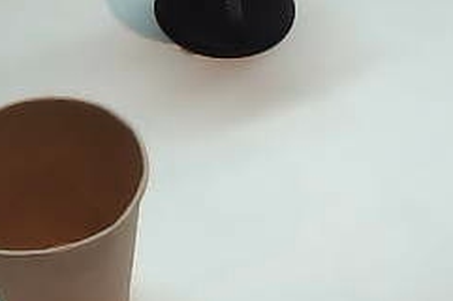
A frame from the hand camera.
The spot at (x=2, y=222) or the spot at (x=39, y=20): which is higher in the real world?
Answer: The spot at (x=2, y=222).
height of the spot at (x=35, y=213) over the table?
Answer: ~3.3 centimetres.
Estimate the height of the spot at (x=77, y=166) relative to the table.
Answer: ~5.8 centimetres.
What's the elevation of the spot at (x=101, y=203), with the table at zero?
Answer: ~3.8 centimetres.
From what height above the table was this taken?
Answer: ~34.4 centimetres.
